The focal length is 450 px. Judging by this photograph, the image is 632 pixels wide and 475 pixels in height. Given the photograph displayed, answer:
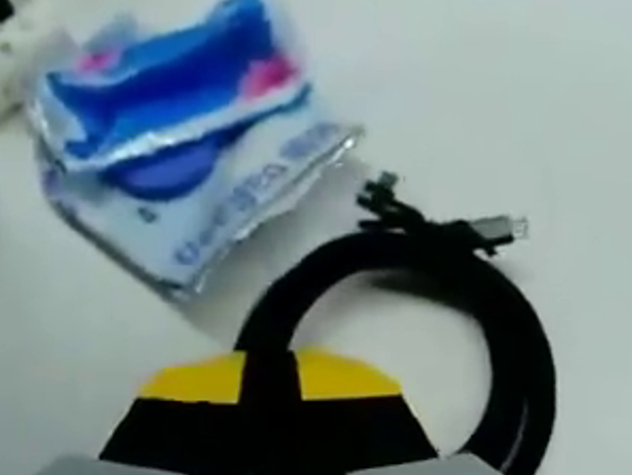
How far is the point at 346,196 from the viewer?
0.19 m

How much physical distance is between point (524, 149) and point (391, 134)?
0.06 m

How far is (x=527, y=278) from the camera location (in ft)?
0.51

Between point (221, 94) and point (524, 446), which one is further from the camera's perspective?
point (221, 94)

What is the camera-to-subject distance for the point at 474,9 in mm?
256

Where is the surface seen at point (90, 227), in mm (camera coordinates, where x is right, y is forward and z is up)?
(-102, 187, 1)

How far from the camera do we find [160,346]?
161 millimetres

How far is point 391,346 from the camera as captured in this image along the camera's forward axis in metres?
0.15

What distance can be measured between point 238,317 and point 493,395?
94mm

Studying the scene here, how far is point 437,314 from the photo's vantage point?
15.3 cm

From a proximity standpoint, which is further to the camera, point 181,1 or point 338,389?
point 181,1

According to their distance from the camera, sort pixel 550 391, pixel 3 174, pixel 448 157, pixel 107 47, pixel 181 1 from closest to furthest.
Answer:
pixel 550 391 < pixel 448 157 < pixel 3 174 < pixel 107 47 < pixel 181 1

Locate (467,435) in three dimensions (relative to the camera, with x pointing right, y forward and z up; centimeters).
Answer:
(4.8, 12.7, -6.4)

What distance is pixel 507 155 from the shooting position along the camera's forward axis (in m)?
0.19

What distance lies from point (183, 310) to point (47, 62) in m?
0.21

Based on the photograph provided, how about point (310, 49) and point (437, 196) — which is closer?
point (437, 196)

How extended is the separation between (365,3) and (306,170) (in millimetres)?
173

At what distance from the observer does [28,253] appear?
0.641 feet

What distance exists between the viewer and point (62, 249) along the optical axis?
19.4 centimetres

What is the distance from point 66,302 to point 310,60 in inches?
7.35

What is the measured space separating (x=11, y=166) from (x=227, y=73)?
157 mm

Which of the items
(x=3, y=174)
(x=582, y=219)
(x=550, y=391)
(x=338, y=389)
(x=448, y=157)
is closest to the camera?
(x=338, y=389)

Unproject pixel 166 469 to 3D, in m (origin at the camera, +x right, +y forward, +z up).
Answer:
(-0.023, 0.067, -0.041)
